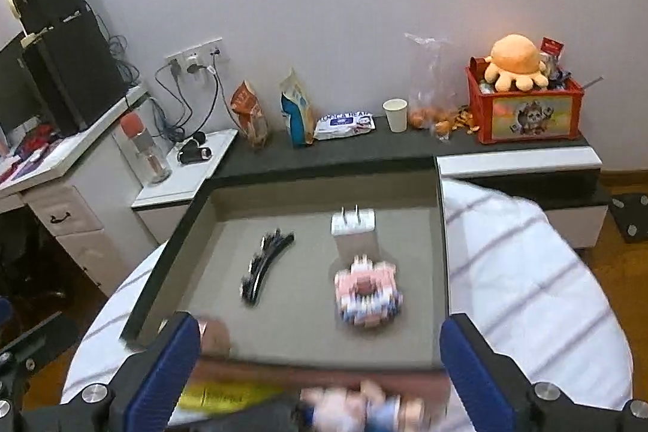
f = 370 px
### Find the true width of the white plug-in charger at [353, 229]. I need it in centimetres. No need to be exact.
4 centimetres.

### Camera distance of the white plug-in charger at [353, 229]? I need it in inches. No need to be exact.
13 inches.

